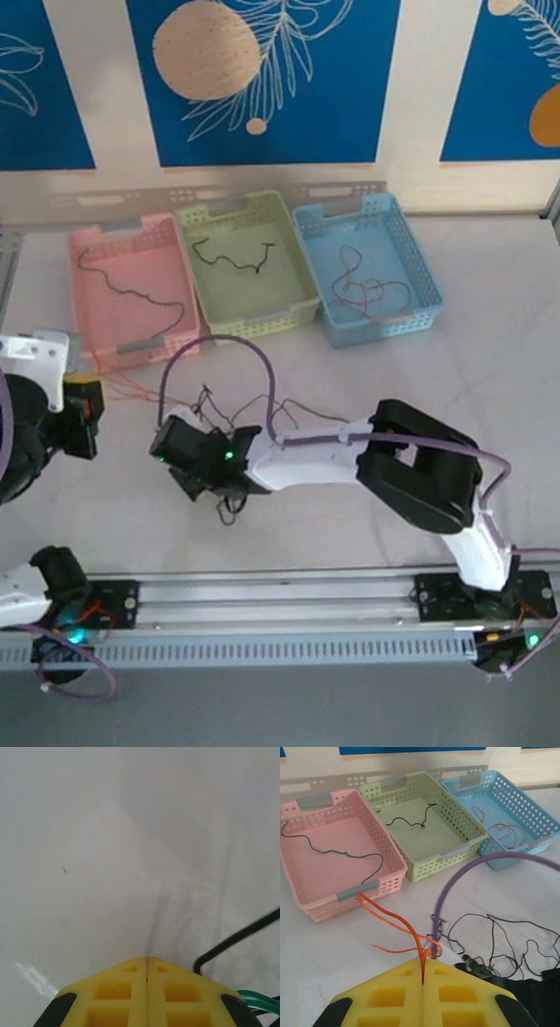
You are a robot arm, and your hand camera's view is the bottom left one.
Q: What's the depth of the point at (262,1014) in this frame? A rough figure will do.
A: Looks like 10 centimeters.
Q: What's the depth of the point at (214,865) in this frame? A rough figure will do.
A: Looks like 11 centimeters.
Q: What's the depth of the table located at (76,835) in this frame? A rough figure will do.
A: Looks like 11 centimeters.
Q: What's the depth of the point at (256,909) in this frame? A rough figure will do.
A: Looks like 11 centimeters.
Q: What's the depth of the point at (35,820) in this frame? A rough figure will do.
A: Looks like 11 centimeters.
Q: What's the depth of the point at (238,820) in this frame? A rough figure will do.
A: Looks like 11 centimeters.
